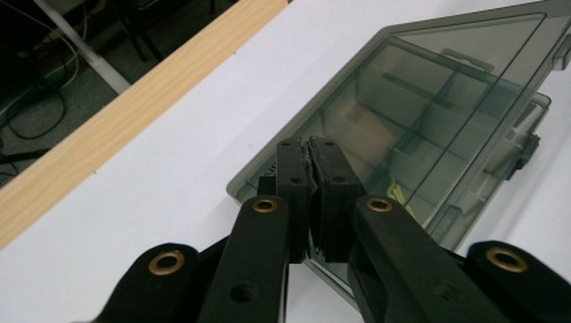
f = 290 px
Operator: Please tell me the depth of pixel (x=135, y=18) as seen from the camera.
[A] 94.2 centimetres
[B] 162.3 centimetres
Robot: [A] 94.2 centimetres
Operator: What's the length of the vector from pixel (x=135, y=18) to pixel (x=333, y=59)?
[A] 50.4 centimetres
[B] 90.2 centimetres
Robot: [B] 90.2 centimetres
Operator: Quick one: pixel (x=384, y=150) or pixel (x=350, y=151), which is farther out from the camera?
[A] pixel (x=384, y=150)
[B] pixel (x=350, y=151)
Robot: [B] pixel (x=350, y=151)
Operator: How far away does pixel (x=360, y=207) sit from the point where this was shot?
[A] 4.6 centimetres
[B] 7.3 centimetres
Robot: [B] 7.3 centimetres
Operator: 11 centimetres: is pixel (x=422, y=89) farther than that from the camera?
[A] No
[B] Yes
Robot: [B] Yes
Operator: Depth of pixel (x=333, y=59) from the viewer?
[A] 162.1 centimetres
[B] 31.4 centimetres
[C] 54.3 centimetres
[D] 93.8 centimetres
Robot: [B] 31.4 centimetres
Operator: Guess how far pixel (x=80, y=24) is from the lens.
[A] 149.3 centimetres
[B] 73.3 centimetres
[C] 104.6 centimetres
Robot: [A] 149.3 centimetres
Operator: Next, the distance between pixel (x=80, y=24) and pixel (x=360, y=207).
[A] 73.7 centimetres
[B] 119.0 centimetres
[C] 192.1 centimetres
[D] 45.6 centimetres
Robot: [C] 192.1 centimetres
